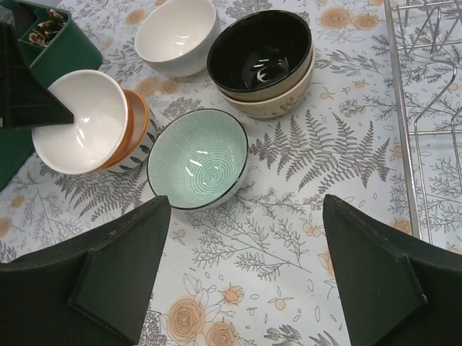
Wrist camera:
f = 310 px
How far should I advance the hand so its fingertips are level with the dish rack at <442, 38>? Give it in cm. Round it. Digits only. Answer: 26
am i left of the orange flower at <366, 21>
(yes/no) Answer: yes
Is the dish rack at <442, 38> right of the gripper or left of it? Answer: right
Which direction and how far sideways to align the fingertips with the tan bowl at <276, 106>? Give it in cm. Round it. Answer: 3 to the right
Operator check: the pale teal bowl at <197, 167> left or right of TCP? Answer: left
